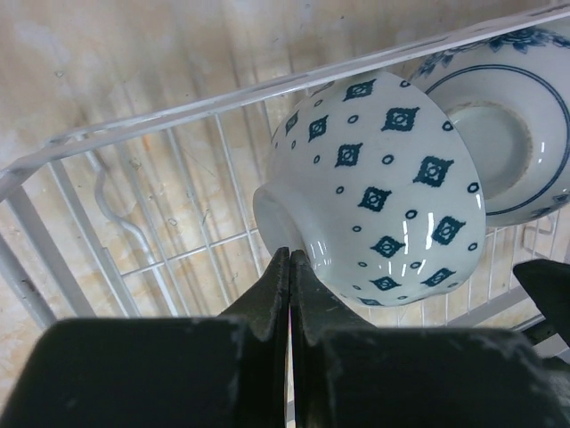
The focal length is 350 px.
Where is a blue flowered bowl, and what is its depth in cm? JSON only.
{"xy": [501, 86], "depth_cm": 15.4}
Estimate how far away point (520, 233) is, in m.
0.39
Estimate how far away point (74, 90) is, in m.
0.20
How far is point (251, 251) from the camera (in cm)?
27.7
